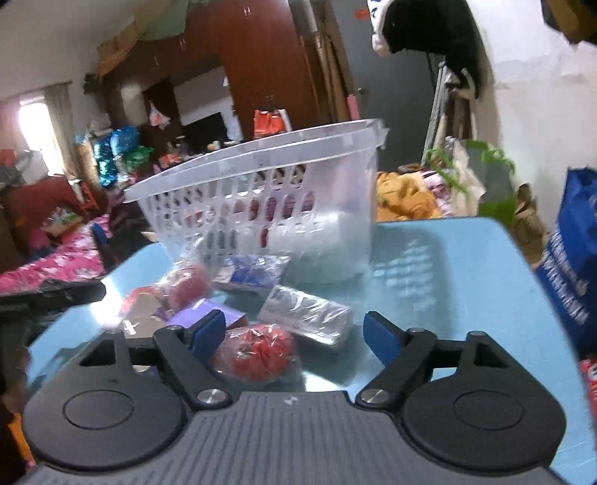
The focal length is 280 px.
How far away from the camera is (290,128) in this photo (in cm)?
228.1

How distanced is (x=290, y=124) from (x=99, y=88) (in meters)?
2.816

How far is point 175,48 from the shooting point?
7.009ft

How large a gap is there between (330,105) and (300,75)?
0.438m

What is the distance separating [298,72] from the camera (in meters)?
2.039

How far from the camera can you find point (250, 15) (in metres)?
1.822

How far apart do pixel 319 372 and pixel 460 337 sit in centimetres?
9.7

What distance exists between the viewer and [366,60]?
206.5 centimetres

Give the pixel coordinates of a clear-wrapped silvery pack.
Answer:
(308, 317)

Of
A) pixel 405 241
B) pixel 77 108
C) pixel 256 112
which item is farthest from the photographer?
pixel 77 108

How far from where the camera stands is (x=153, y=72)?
2339mm

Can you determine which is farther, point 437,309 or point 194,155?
point 194,155

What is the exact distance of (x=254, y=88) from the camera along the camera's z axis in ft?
7.257

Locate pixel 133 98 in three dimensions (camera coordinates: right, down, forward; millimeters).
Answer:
(-1940, -1804, 2563)

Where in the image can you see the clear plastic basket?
(261,179)

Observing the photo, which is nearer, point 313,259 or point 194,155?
point 313,259

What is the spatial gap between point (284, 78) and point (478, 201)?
2123 mm

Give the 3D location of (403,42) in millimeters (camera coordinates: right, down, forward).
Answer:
(464, -893, 892)

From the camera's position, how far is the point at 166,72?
2.311 metres
